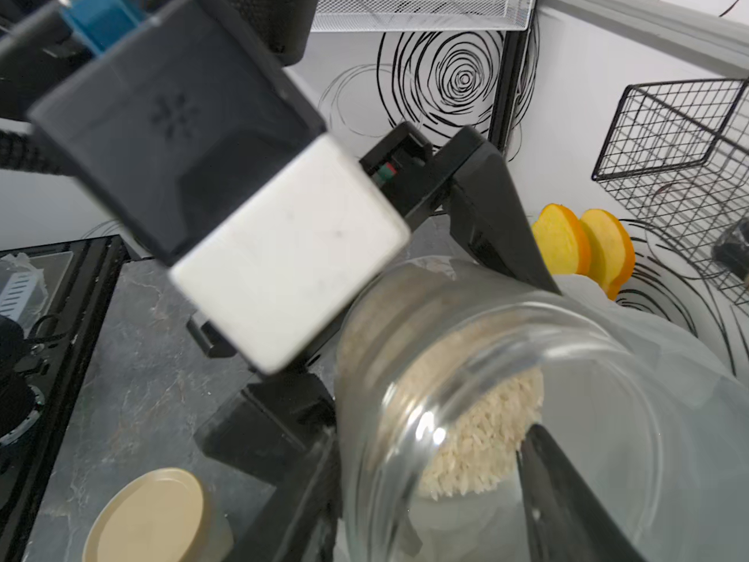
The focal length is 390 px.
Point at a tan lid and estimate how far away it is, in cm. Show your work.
Pixel: (147, 532)
Edges: (96, 519), (209, 519)
Apparent size = 209 - 96 = 113 px
Real size ≈ 8.3 cm
Distance from the camera = focal length × real size / apparent size = 390 × 8.3 / 113 = 28.6 cm
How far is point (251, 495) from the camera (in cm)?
41.5
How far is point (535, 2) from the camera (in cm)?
69.4
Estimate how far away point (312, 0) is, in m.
0.166
